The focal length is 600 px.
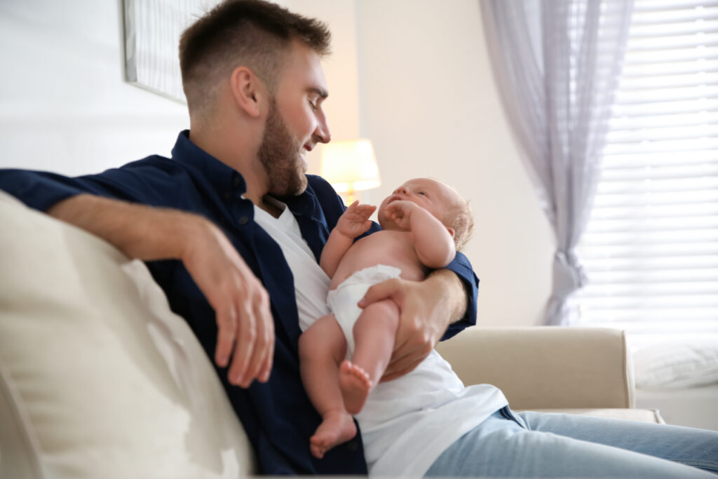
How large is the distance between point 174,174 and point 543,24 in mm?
3477

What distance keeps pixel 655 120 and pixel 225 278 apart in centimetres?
387

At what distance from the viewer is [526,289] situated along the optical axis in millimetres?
4102

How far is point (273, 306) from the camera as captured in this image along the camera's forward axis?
3.88 ft

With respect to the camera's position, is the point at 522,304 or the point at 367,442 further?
the point at 522,304

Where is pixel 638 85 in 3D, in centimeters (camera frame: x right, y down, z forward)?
(183, -101, 396)

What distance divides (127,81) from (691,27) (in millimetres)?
3526

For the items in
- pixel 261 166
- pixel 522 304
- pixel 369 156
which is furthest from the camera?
pixel 522 304

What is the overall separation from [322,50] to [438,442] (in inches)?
39.9

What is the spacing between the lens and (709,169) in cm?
386

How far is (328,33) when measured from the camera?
1.55 meters

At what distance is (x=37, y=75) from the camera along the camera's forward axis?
1.66 metres

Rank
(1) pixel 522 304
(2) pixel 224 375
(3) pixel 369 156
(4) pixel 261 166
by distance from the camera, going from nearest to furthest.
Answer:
(2) pixel 224 375
(4) pixel 261 166
(3) pixel 369 156
(1) pixel 522 304

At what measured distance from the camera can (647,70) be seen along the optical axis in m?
3.95

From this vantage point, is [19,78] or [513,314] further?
[513,314]

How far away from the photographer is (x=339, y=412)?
1.05 meters

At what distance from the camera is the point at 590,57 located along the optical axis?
155 inches

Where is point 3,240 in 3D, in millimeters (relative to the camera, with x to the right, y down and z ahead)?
(-409, 1, 694)

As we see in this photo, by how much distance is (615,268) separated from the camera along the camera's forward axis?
13.0 feet

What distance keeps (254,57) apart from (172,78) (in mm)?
1203

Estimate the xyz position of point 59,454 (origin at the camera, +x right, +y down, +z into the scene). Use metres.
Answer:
(-0.33, 0.23, 0.66)

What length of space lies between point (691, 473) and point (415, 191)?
89 cm
